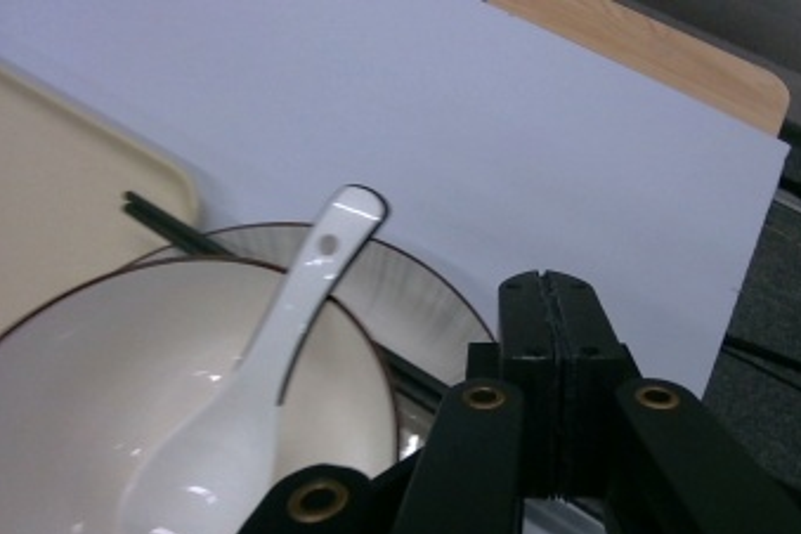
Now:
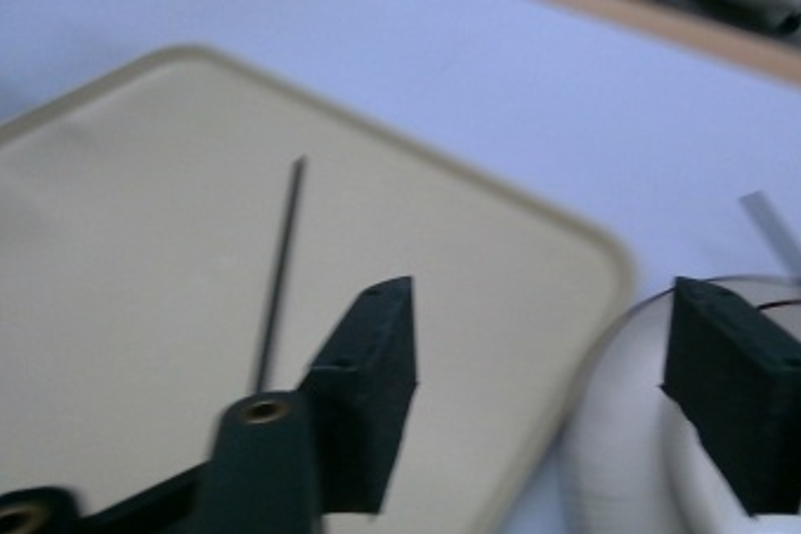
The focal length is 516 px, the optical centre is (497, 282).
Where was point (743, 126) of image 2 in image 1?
[408, 55]
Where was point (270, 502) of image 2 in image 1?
on the gripper
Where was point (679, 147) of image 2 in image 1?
[323, 78]
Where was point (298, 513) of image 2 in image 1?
on the gripper
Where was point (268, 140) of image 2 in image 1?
out of view
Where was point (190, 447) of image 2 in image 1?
out of view
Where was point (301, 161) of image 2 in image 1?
out of view
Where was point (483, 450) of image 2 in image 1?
out of view
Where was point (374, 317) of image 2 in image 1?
on the gripper
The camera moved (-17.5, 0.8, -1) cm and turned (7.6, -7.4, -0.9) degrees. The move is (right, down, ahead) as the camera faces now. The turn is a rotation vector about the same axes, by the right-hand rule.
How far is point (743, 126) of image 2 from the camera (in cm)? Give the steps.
In image 1: (408, 55)
Lens distortion: small
Corrected for the turn = (408, 55) rotated by (-7.6, 7.4, 0.9) degrees = (481, 134)
Shift in x = 481 - 743 = -262 px
Pixels from centre = 481 - 497 = -16 px
Depth = (focal length * move right - pixels from centre * move ahead) / shift = (516 * (-17.5) - (-16) * (-1)) / (-262) = (-9030 - 16) / (-262) = -9046 / (-262) = 34.5 cm
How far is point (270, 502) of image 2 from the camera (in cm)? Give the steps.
In image 1: it moves with the camera, so can't triangulate
Depth by eye ≈ 5.2 cm
